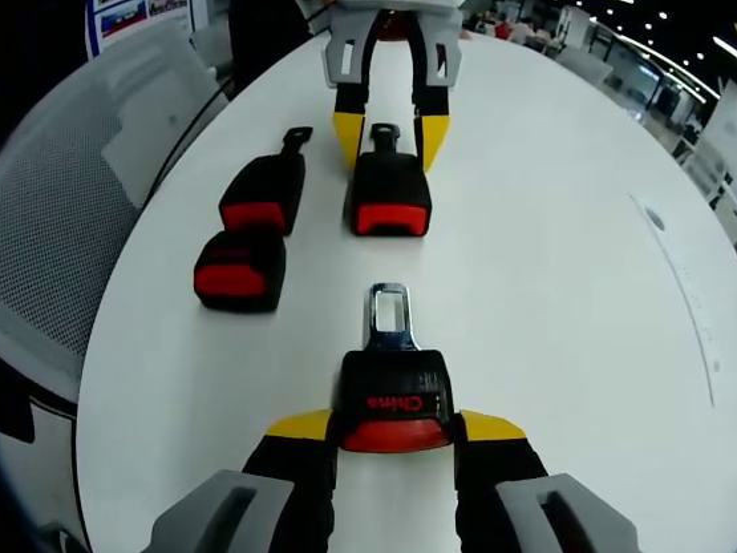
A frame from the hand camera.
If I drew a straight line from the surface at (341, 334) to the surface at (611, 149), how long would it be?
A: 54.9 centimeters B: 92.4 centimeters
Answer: A
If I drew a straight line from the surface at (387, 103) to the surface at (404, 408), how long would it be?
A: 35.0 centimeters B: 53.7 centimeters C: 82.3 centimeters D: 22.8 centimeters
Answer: A
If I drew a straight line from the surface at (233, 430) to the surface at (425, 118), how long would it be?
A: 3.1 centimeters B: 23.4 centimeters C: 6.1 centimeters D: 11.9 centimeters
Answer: B
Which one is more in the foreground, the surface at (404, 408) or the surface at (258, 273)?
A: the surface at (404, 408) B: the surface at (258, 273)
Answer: A
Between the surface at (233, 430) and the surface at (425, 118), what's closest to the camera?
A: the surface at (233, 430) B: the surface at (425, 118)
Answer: A
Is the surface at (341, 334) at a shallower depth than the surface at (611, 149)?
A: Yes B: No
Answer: A
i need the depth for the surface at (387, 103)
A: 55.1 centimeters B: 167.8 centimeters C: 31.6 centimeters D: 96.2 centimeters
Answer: C
